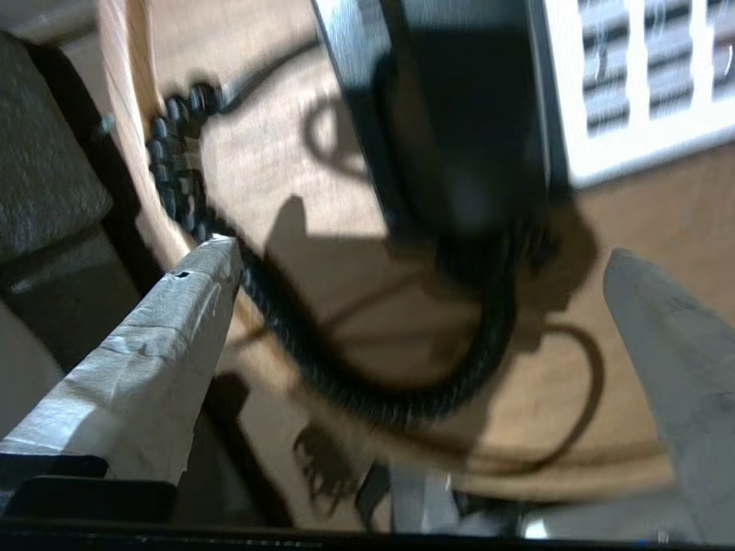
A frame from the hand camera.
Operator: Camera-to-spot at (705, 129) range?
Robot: 0.170 meters
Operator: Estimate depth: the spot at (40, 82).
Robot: 0.632 meters
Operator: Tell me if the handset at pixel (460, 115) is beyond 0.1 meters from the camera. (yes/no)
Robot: yes
